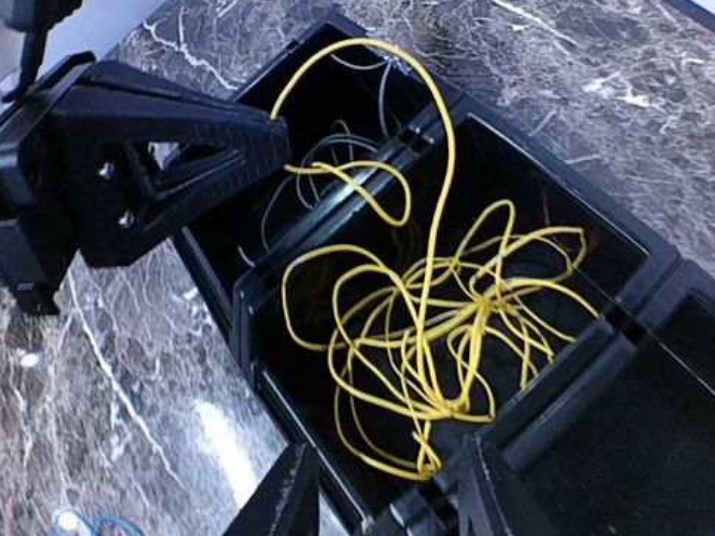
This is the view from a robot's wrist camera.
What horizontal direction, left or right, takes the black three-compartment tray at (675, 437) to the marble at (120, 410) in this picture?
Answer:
left
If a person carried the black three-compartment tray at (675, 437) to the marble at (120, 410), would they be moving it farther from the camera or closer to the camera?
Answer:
farther
